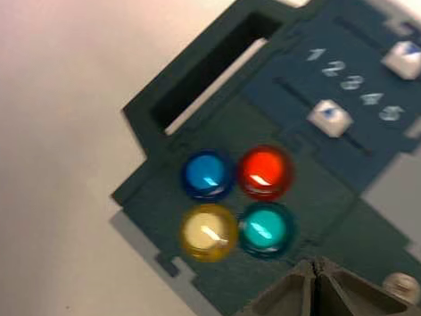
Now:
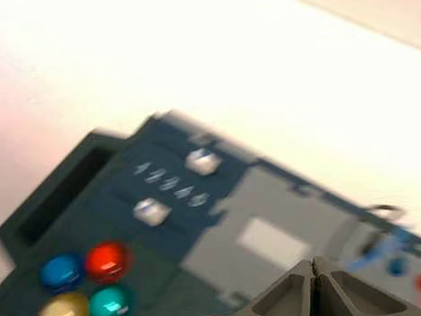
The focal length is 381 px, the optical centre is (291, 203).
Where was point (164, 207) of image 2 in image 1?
[344, 114]
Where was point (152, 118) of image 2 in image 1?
out of view
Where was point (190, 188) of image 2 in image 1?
[380, 95]
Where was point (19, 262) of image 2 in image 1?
[150, 154]
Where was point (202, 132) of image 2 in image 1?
[401, 16]
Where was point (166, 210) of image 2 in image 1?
[347, 118]
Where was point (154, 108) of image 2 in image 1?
out of view
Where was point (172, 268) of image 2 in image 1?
[351, 198]
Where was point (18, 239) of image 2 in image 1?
[151, 122]
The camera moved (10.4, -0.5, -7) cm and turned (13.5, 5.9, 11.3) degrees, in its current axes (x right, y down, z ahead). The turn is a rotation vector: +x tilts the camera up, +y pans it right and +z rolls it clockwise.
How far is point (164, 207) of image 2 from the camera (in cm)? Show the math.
Match in image 1: (344, 114)
Lens distortion: small
With the camera's turn undone = (344, 114) rotated by (-13.5, -5.9, -11.3) degrees = (294, 201)
Parallax in x = 294 - 164 = 130 px
Pixels from centre = 294 - 291 = 3 px
Depth = (focal length * move right - pixels from centre * move ahead) / parallax = (381 * 10.4 - 3 * (-7)) / 130 = (3962.4 - (-21)) / 130 = 3983.4 / 130 = 30.6 cm
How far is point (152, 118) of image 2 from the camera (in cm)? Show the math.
Match in image 1: out of view, so can't triangulate
Estimated depth ~ 33.9 cm
